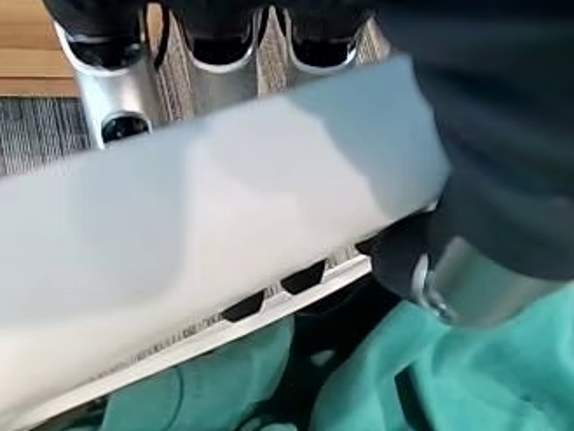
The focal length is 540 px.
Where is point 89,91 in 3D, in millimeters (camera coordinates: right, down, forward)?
(-43, -27, 120)

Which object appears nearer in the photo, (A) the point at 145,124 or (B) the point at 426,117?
(B) the point at 426,117

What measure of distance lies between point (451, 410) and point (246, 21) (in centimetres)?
12.7

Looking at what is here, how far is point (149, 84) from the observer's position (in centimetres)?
12.4

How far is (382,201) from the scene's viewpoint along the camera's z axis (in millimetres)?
99

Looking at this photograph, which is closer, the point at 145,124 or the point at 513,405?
the point at 145,124

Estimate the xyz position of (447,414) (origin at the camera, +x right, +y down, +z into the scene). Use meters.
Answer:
(0.048, 0.061, 0.164)

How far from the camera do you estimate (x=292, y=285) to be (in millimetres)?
113

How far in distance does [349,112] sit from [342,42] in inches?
1.20

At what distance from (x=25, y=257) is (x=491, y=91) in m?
0.06

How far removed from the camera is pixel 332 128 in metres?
0.09

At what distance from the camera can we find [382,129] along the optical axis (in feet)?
0.32

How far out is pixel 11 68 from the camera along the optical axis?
64.9 cm

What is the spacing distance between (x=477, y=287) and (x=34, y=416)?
0.266ft

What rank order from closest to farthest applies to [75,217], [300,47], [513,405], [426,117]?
1. [75,217]
2. [426,117]
3. [300,47]
4. [513,405]

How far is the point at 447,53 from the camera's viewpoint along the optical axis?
0.204 feet

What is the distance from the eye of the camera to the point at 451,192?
3.65 inches

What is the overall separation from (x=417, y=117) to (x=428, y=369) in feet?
0.31

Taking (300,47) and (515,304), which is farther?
(300,47)

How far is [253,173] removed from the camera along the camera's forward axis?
88mm

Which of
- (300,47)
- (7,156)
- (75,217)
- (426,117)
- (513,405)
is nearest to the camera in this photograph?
(75,217)

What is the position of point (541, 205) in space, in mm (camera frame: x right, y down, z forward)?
(34, -1, 74)
